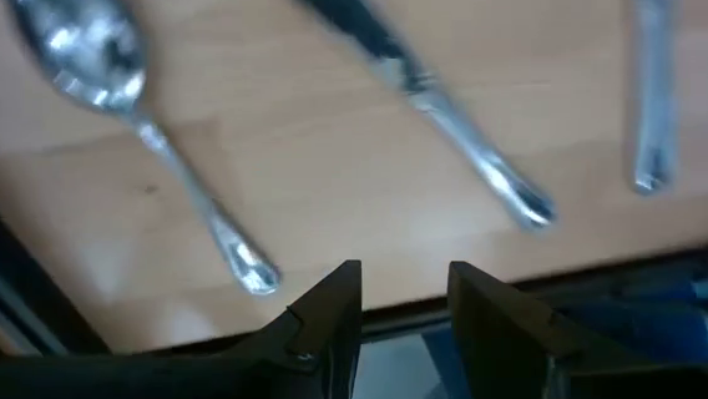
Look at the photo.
So how far away from us is the knife at <438, 104> in this picture? A rough figure will do.
Answer: 18 cm
please estimate depth for the point at <310, 102>
A rough figure will do.
Answer: 18 cm
Say the depth of the point at <43, 16>. A rough figure will do.
Answer: 14 cm
Let me know the depth of the spoon at <84, 48>. A rough figure will do.
Answer: 15 cm
I need the actual distance from the knife at <438, 104> to the spoon at <84, 48>, not the on-screen one. A rough figure will do.
Answer: 14 cm
Depth of the point at <233, 135> from the viewer? A rough figure will do.
Answer: 18 cm
How much is the distance from the point at <110, 196> to the point at <411, 60>? A rough figure will do.
Answer: 15 cm
camera to the point at <247, 249> distance pls
A rough figure will do.
Answer: 22 cm
